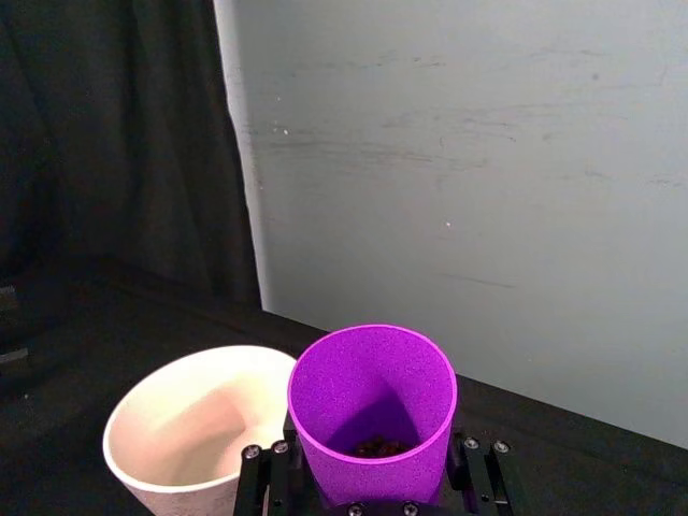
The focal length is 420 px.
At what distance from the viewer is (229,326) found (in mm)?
512

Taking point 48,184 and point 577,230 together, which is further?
point 48,184

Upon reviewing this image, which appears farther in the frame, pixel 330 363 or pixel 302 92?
pixel 302 92

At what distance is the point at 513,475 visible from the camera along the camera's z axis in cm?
12.5

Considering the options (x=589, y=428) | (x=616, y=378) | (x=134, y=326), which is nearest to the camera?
(x=589, y=428)

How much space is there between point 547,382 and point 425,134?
0.44 meters

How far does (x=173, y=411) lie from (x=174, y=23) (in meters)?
0.69

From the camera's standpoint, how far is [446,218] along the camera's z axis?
67.7 centimetres

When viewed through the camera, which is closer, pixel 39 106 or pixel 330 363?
pixel 330 363

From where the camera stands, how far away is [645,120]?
1.608 feet

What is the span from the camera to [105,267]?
70.7cm

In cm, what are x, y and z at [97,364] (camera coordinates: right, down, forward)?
(-26.8, 11.6, 45.8)

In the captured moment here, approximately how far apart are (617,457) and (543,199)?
366 millimetres

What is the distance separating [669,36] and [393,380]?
53.0cm

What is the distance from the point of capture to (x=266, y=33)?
2.438ft

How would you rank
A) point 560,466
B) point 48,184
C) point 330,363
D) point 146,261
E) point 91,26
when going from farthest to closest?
point 146,261, point 48,184, point 91,26, point 560,466, point 330,363

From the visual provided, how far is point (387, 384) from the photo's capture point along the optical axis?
15.9cm

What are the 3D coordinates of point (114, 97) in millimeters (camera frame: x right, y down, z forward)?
(-402, -284, 737)

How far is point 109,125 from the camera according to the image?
2.459 feet

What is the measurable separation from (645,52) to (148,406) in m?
0.61

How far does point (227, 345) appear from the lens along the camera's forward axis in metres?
0.48

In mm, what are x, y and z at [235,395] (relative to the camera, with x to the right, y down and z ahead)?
(-87, 111, 343)

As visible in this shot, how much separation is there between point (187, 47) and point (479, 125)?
529 millimetres
